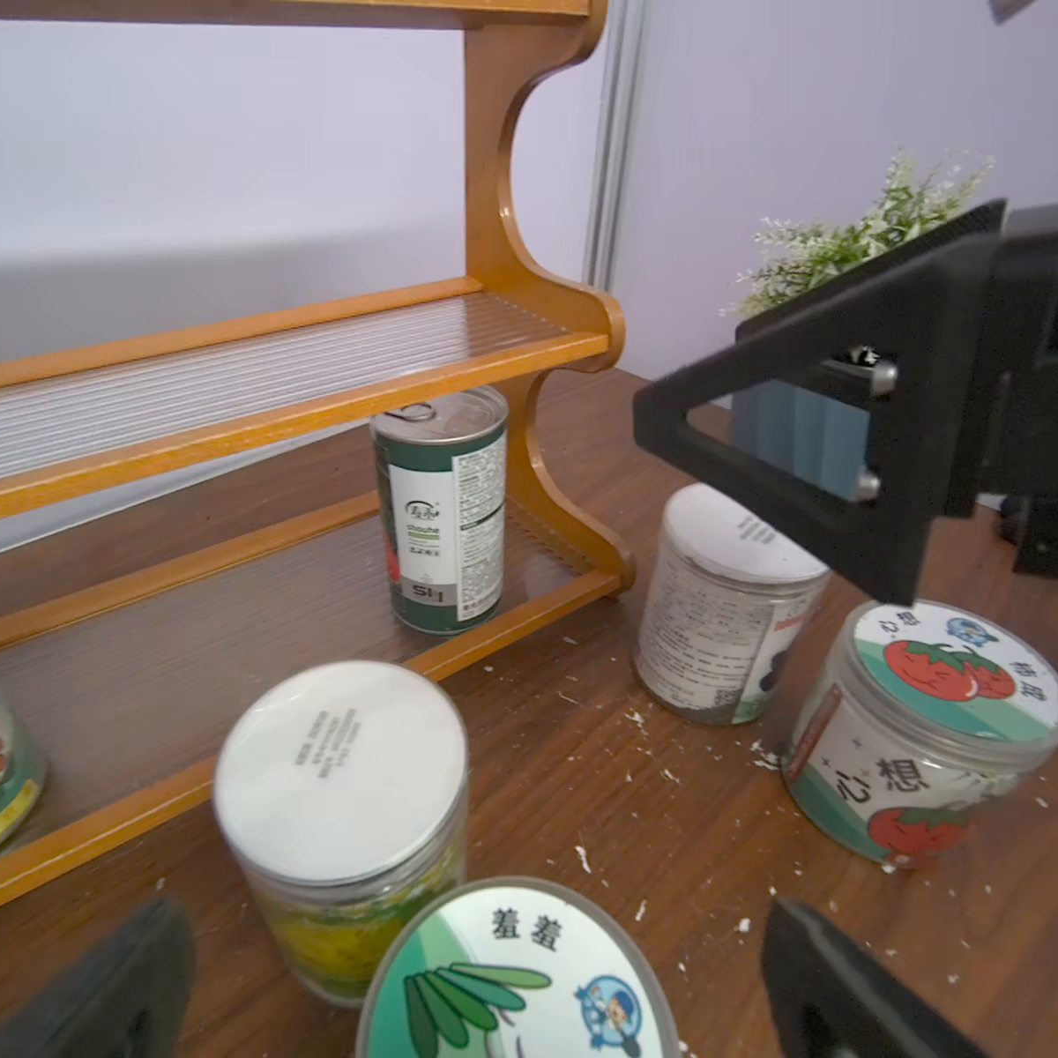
- the white-lidded jar seen at (734, 585) depth (from camera): 277 millimetres.
- true distance the white-lidded jar seen at (734, 585) to the metal can seen at (441, 443): 152 millimetres.
- longest side of the tomato jar seen at (940, 707): 112 millimetres.
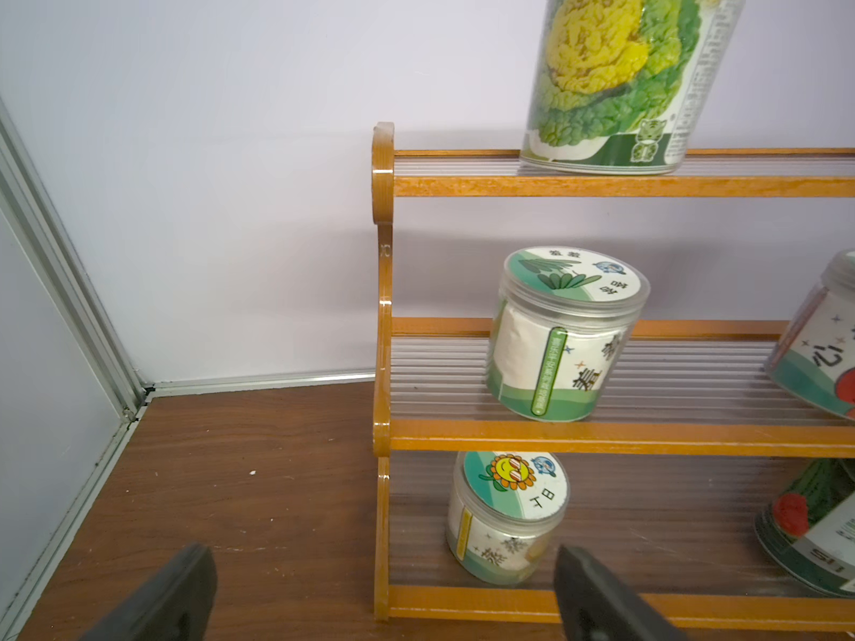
- the sunflower jar seen at (512, 492) depth (from camera): 260 millimetres.
- true distance the metal can seen at (629, 56) to the sunflower jar seen at (512, 492): 240 millimetres.
- longest side of the white-lidded jar seen at (572, 295): 110 millimetres.
